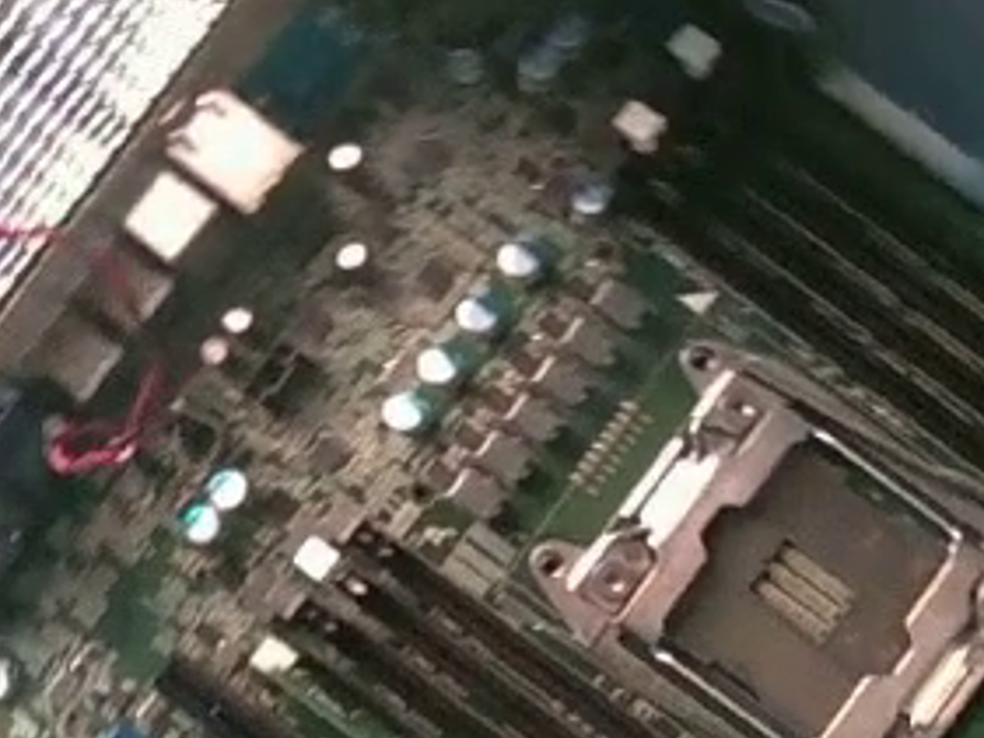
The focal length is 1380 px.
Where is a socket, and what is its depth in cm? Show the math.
Pixel: (803, 582)
Endpoints: (648, 473), (975, 702)
Span in the image = √((975 - 648)² + (702 - 473)²) = 399 px
Physical span ≈ 8.6 cm
Depth = focal length × physical span / span in the image = 1380 × 8.6 / 399 = 29.7 cm
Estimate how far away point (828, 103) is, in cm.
31.0
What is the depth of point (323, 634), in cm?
29.7
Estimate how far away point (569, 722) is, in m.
0.30
